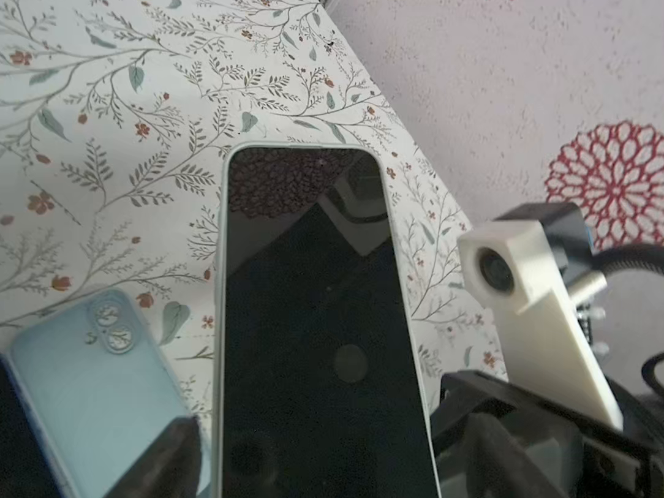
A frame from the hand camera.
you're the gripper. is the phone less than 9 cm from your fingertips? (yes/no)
Yes
